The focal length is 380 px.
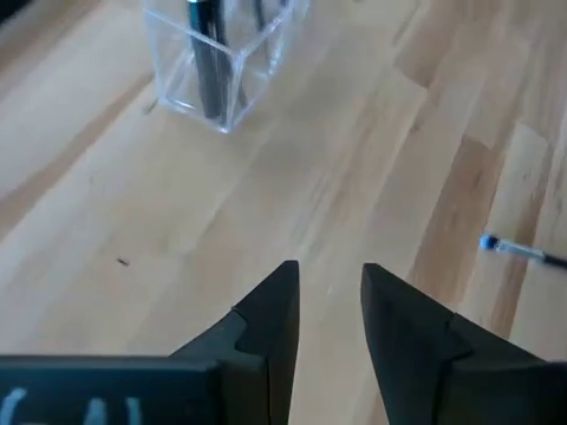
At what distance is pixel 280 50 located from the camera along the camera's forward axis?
0.300 m

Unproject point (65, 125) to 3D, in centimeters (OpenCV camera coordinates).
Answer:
(-13.4, -5.4, 24.3)

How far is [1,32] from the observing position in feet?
0.834

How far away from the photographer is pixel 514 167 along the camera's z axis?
0.317 m

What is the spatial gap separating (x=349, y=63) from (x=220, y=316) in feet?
0.733

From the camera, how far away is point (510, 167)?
1.038 ft

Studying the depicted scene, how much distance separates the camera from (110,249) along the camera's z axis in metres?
0.224

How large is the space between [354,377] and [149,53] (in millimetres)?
256

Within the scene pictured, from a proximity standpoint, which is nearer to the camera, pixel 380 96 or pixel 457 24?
pixel 380 96

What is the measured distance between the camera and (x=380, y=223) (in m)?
0.269

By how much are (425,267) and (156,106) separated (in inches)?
8.50

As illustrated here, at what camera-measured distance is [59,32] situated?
264mm

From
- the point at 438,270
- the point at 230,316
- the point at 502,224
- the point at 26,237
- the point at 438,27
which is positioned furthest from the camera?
the point at 438,27

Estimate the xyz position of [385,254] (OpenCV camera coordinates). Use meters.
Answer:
(0.071, 0.029, 0.262)

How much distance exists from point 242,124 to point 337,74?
0.306ft

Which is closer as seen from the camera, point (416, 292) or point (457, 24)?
point (416, 292)

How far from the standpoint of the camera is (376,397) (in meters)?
0.228
